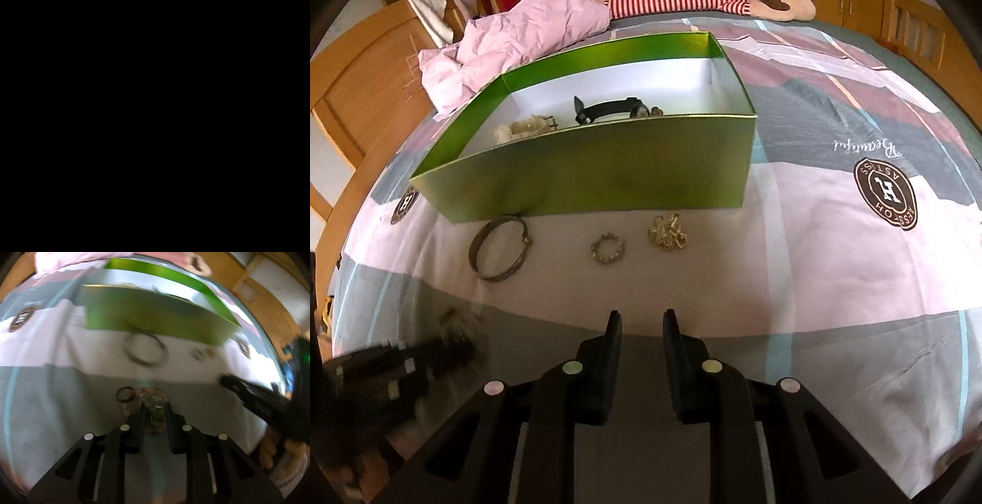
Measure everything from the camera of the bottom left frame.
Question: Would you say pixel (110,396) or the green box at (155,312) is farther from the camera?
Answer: the green box at (155,312)

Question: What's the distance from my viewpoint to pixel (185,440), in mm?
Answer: 69 millimeters

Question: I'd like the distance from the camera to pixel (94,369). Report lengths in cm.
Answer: 12.6 centimeters

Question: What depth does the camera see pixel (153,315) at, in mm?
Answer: 145 millimeters

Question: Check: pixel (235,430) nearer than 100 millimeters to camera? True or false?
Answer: false

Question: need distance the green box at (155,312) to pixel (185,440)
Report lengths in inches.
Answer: 5.7 inches

